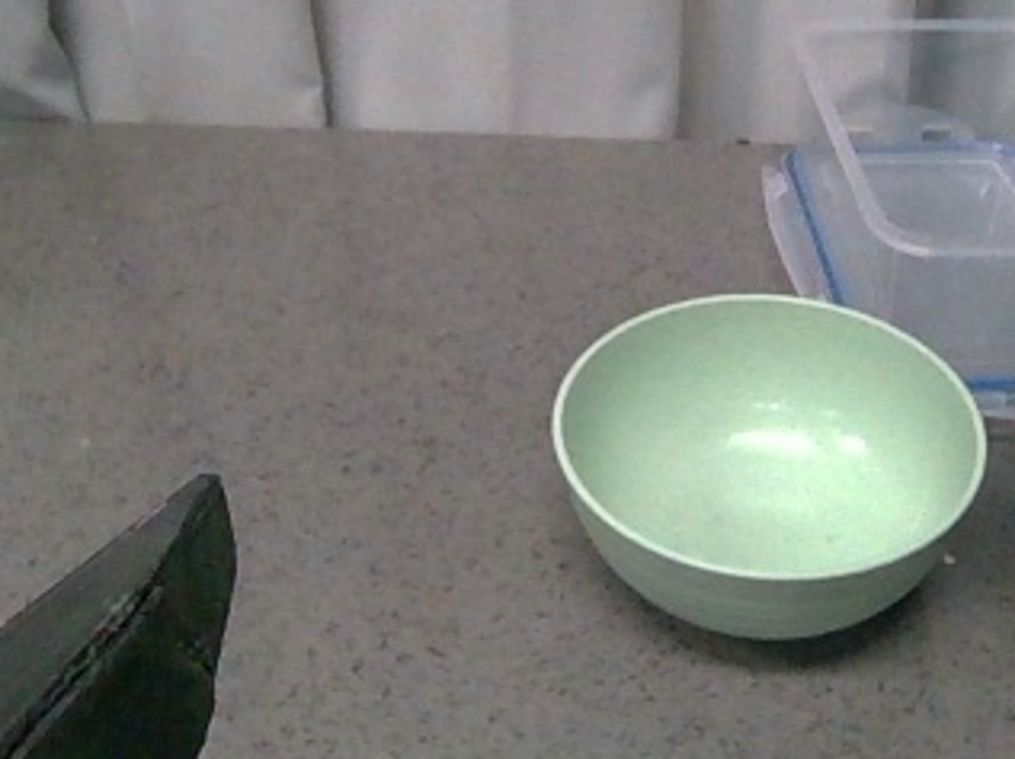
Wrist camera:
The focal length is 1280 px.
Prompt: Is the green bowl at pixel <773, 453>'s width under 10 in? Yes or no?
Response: Yes.

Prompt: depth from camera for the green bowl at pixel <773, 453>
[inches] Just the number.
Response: 17.9

